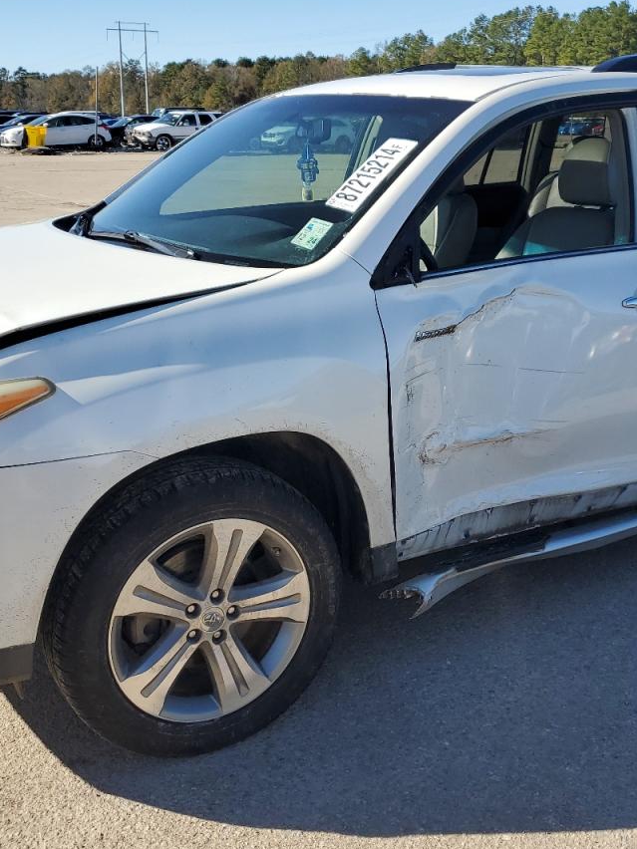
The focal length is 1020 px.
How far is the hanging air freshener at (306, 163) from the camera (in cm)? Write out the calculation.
Opposite edges: (302, 124), (310, 201)
Real size ≈ 27.4 cm
Apparent size = sqrt((310 - 302)^2 + (201 - 124)^2) = 77 px
Distance = focal length * real size / apparent size = 1020 * 27.4 / 77 = 363.0 cm
